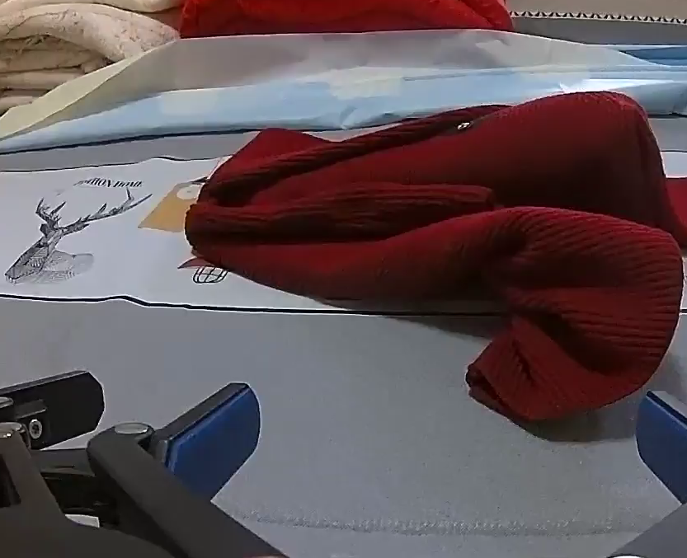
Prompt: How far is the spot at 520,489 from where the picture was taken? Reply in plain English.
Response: Its depth is about 0.332 m.

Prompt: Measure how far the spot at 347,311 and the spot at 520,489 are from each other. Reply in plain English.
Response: I'd say 0.217 m.

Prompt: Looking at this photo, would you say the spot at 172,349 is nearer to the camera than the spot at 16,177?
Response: yes

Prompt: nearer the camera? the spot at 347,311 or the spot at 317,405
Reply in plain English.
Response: The spot at 317,405.

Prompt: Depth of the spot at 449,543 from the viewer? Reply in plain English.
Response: Maybe 0.312 m.

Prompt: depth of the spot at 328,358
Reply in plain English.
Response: The camera is 0.456 m from the spot at 328,358.

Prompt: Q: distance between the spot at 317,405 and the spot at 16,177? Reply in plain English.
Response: About 0.749 m apart.

